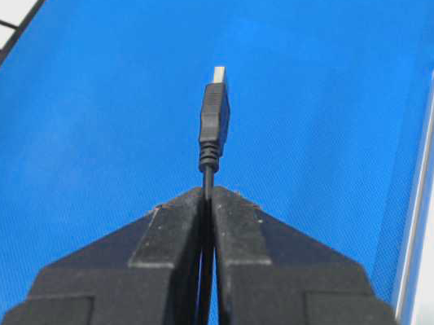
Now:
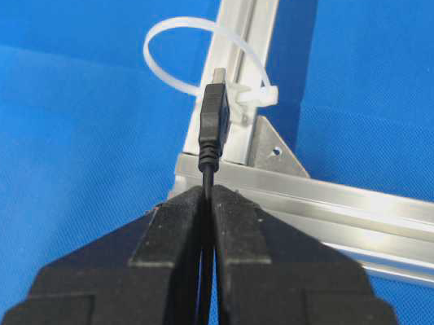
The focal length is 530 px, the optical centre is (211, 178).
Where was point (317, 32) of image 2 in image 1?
out of view
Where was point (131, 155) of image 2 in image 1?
out of view
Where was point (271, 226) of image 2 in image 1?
on the gripper
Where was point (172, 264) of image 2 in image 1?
on the gripper
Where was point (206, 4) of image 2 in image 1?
out of view
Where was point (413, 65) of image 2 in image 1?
out of view
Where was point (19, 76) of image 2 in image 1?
out of view
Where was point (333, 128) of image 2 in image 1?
out of view
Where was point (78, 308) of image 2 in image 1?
on the gripper
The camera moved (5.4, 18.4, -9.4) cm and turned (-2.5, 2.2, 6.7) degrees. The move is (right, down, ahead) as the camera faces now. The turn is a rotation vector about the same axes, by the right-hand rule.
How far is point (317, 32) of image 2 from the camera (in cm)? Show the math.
Same point in image 1: out of view, so can't triangulate
Estimated depth ≈ 30.4 cm
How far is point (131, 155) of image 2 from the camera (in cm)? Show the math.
Same point in image 1: out of view, so can't triangulate
Estimated depth ≈ 26.7 cm
